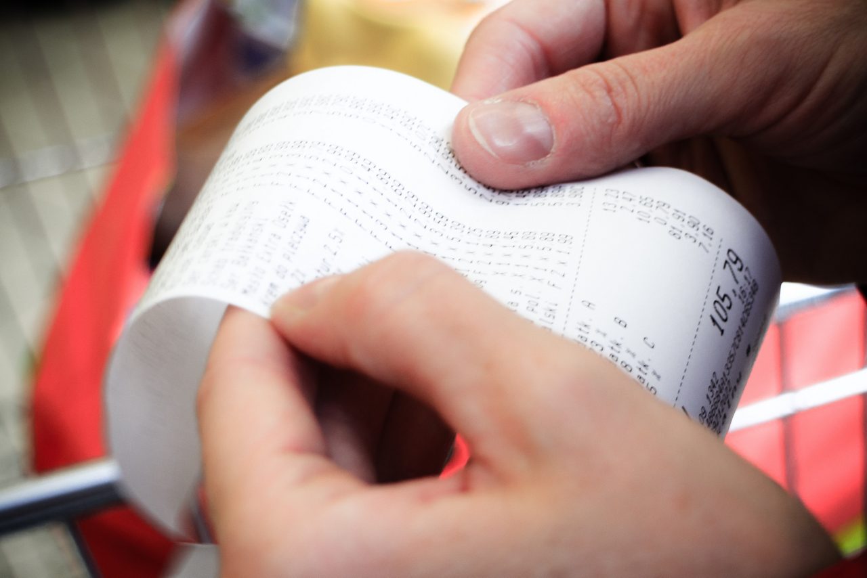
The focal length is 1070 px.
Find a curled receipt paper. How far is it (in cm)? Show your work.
Position in the image: (418, 197)
Edges: (158, 269), (771, 249)
Apparent size = sqrt((771 - 158)^2 + (269 - 249)^2) = 613 px
Actual size ≈ 11.5 cm
Depth = focal length * actual size / apparent size = 1070 * 11.5 / 613 = 20.1 cm
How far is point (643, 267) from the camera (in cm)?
19.5
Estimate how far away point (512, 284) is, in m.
0.190
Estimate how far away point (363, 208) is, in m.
0.198
